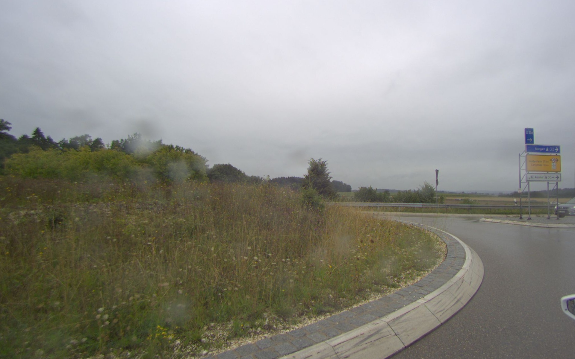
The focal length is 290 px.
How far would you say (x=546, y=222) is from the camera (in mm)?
15195

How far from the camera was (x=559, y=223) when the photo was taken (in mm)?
15063

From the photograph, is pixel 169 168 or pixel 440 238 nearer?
pixel 440 238

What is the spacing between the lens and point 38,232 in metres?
4.68

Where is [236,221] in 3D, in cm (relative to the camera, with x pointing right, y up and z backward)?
(-120, -86, -663)

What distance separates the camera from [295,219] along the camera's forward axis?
754cm

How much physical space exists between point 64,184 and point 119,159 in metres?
3.32

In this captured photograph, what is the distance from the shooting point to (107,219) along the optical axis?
16.5 feet

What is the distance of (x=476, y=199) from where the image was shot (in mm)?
29768

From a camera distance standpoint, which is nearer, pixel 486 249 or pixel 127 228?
pixel 127 228

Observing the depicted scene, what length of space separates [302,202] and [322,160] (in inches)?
1090

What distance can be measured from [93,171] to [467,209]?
27.4 metres

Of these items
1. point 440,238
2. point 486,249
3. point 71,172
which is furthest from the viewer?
point 71,172

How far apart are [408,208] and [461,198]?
24.1ft

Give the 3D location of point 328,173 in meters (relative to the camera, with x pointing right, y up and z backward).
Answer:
(5.13, 0.99, -38.71)

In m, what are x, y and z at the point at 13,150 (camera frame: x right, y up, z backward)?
(-9.94, 1.06, -10.61)

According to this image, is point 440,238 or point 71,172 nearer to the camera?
point 440,238

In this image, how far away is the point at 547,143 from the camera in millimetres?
17792

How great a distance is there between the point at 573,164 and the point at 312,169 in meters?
23.9

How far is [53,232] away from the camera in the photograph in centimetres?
484

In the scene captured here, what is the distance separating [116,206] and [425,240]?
7162 millimetres

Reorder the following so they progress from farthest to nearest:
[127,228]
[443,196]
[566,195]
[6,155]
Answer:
[443,196], [566,195], [6,155], [127,228]

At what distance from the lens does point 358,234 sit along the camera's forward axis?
8.07 metres
